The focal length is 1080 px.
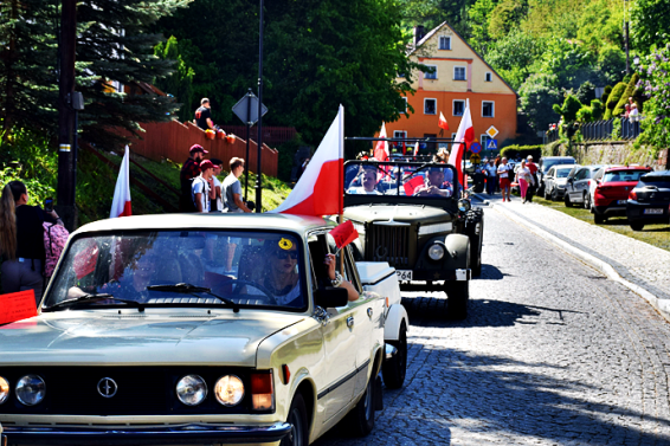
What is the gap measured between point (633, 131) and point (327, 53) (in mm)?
15677

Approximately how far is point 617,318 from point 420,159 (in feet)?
13.1

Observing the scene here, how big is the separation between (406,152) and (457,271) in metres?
12.6

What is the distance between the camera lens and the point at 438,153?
19064 mm

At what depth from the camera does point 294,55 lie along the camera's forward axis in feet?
167

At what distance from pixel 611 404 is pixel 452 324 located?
4.93 metres

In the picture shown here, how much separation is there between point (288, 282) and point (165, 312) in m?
0.76

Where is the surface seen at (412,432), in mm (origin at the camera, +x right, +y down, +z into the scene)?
(561, 1517, 7780)

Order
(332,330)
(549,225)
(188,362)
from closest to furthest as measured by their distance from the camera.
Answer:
1. (188,362)
2. (332,330)
3. (549,225)

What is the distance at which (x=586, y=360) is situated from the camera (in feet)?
36.4

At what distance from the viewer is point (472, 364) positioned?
1066 centimetres

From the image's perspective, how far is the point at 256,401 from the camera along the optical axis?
5.31m

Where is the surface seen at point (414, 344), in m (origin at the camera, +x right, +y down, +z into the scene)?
(0.89, 1.36, 12.04)

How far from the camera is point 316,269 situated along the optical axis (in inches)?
272

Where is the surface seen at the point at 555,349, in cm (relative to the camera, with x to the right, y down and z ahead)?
(240, 138, 1170)

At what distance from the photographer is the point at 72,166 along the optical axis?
13.7 meters

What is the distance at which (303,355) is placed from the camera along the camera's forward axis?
5.83m

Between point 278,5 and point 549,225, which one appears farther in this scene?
point 278,5

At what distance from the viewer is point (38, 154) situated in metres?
17.6

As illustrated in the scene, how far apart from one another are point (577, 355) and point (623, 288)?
7240 millimetres

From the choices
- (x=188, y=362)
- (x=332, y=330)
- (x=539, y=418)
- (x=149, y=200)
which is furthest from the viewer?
(x=149, y=200)

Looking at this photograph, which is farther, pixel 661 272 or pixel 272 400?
pixel 661 272

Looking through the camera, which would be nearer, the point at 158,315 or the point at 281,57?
the point at 158,315
